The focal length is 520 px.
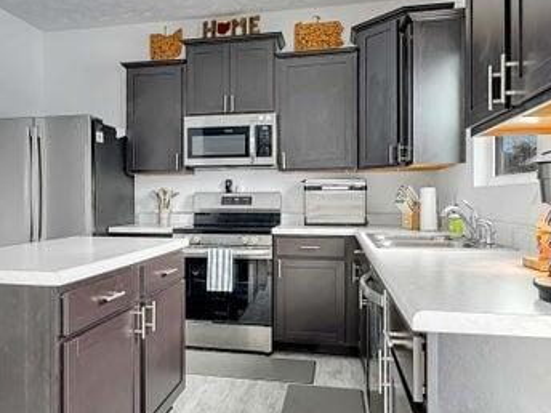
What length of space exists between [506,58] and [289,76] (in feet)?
8.79

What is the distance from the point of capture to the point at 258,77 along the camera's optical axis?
13.6ft

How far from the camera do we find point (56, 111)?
16.0 ft

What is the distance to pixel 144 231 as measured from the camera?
4048mm

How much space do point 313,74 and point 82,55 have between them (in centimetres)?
228

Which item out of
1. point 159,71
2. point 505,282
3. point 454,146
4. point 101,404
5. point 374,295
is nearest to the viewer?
point 505,282

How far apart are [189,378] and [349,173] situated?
2.13 m

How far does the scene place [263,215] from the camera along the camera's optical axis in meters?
4.38

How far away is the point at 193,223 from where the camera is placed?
449 centimetres

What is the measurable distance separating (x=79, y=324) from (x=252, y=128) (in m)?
2.73

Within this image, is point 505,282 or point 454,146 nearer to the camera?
point 505,282

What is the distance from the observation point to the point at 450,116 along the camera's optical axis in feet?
11.3

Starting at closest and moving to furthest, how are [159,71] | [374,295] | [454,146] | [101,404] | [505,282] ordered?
[505,282]
[101,404]
[374,295]
[454,146]
[159,71]

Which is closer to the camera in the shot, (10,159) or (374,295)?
(374,295)

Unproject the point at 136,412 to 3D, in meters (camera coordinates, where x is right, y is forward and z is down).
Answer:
(-0.60, 2.16, 0.89)

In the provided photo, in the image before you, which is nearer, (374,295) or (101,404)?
(101,404)

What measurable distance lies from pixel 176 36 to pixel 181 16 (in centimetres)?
18

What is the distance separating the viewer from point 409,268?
1.75 meters

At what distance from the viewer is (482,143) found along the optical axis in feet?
10.5

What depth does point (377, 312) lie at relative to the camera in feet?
6.96

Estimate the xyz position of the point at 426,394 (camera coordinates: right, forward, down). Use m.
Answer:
(0.31, 1.12, 0.39)

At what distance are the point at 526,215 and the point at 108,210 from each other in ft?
9.76

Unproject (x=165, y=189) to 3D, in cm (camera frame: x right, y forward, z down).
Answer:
(-101, 462, -15)
